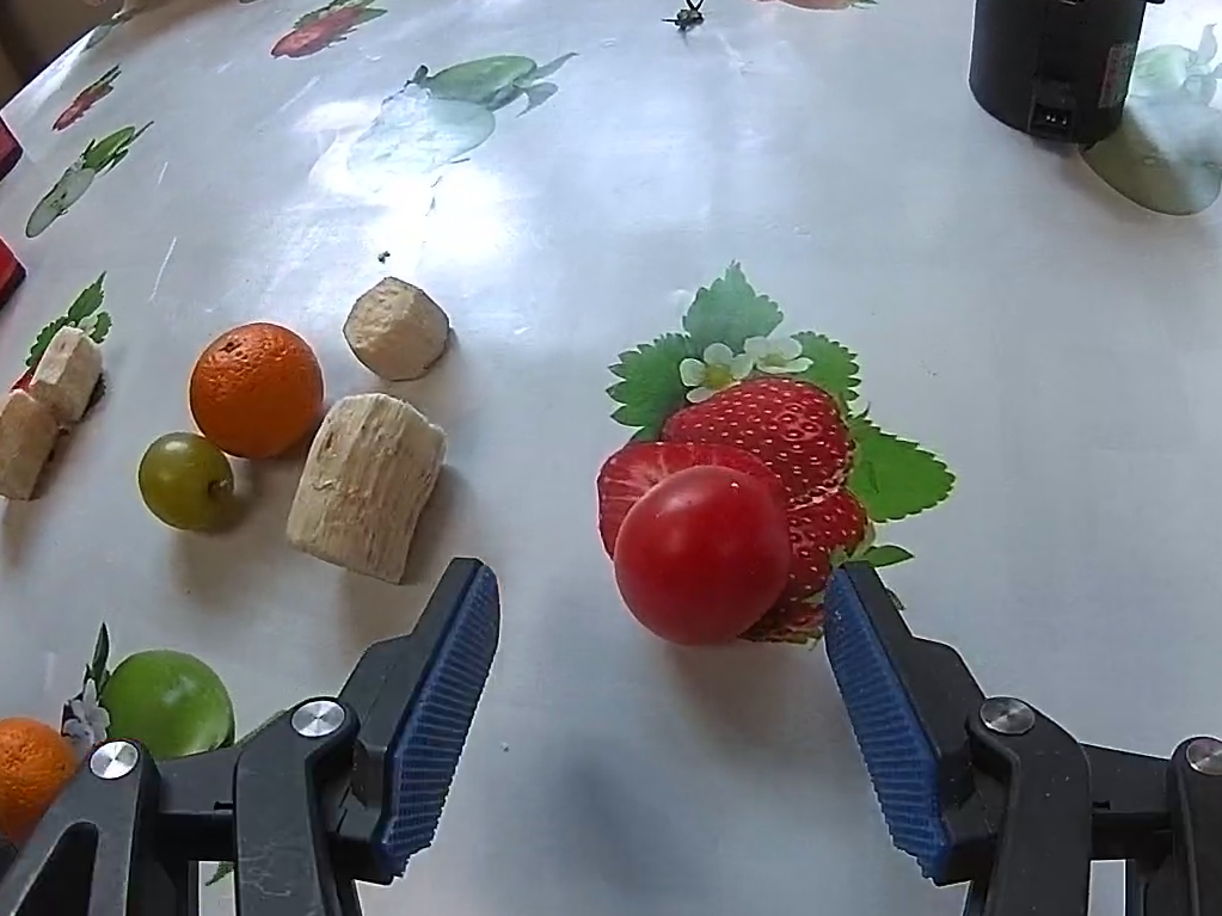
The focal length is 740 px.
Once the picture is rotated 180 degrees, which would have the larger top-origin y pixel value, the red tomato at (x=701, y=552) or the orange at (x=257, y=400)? The orange
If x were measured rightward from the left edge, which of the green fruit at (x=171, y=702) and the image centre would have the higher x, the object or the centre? The centre
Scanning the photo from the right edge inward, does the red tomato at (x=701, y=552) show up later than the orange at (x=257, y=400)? No
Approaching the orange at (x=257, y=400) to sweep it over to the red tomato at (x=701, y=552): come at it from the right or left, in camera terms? Left
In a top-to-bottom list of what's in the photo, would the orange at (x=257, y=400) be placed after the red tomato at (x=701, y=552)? No
